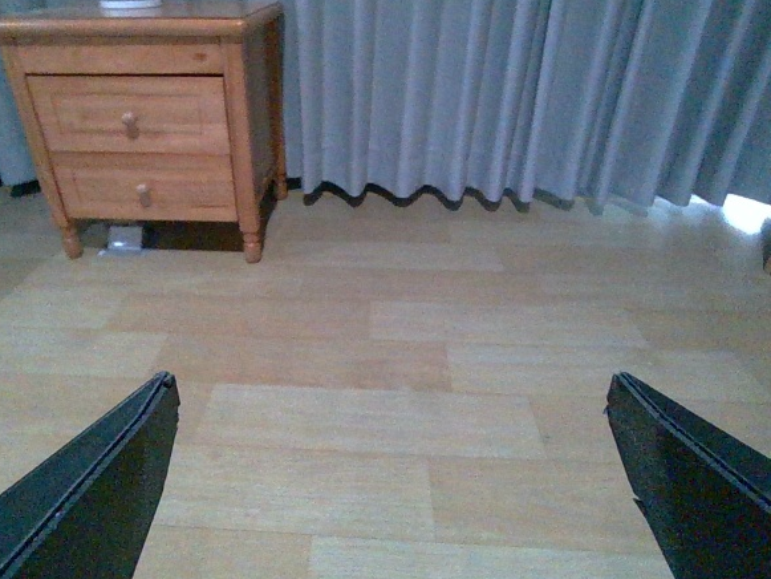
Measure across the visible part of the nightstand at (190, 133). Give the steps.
Physical size ≈ 54.5 cm
Endpoints: (27, 137), (281, 131)
Apparent size = √((281 - 27)² + (137 - 131)²) = 254 px
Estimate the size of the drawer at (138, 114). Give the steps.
Physical size ≈ 35.2 cm
Endpoints: (37, 113), (224, 116)
Apparent size = √((224 - 37)² + (116 - 113)²) = 187 px
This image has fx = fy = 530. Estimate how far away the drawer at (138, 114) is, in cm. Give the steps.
Distance = focal length · physical size / apparent size = 530 · 35.2 / 187 = 99.8 cm
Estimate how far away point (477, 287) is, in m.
1.118
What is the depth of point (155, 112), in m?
0.965
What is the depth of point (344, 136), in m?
1.305
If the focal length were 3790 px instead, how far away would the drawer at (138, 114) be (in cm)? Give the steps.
Distance = focal length · physical size / apparent size = 3790 · 35.2 / 187 = 713.4 cm
